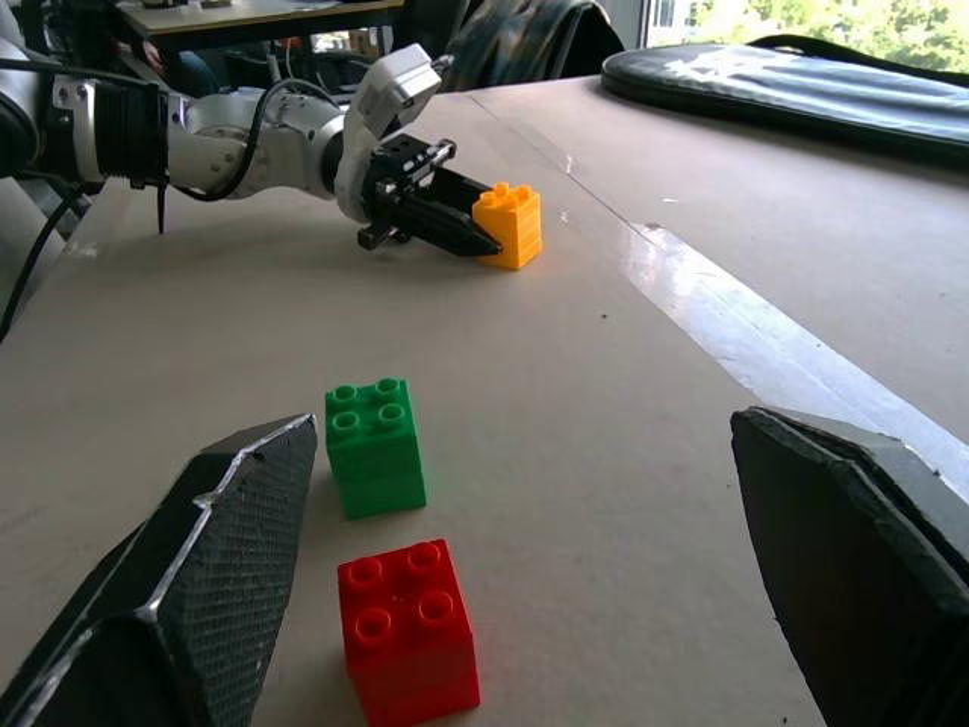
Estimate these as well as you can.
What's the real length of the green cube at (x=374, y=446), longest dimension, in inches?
Looks like 1.9 inches.
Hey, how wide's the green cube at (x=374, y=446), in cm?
It's about 3.0 centimetres across.
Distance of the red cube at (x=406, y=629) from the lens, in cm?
14.5 centimetres, roughly.
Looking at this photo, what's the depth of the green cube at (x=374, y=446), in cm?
20.3 centimetres from the camera.
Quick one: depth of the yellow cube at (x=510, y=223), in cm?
Close to 34.8 centimetres.
